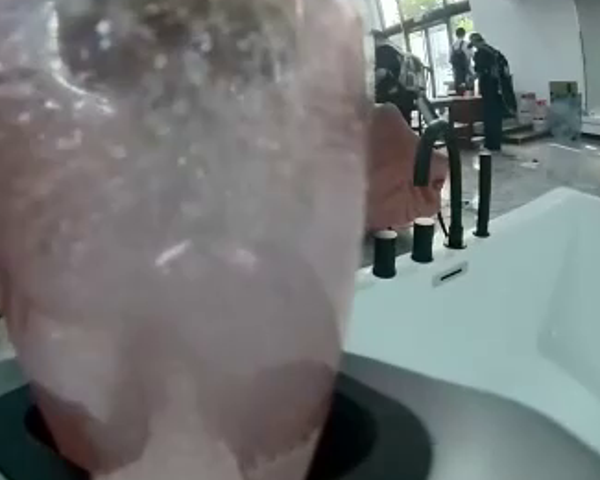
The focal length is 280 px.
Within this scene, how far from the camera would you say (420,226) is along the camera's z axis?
612mm

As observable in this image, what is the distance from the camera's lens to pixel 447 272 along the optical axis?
2.082 ft

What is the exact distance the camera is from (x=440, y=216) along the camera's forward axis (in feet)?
5.803

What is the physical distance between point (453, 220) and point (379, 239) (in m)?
0.213

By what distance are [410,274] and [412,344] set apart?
0.546ft

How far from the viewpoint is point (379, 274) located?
1.921ft

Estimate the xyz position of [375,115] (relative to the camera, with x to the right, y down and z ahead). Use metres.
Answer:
(0.346, -0.520, 1.169)

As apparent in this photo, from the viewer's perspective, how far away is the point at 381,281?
1.897 feet

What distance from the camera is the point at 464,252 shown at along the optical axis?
65.4 centimetres

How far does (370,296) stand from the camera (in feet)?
1.861

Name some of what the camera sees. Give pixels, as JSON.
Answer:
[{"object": "bottle", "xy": [170, 163]}]

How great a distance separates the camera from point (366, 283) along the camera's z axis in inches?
22.54

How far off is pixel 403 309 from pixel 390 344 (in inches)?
3.13

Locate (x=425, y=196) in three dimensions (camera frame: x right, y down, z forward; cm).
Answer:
(67.2, -21.4, 150.7)

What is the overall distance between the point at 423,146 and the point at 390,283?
0.266 metres
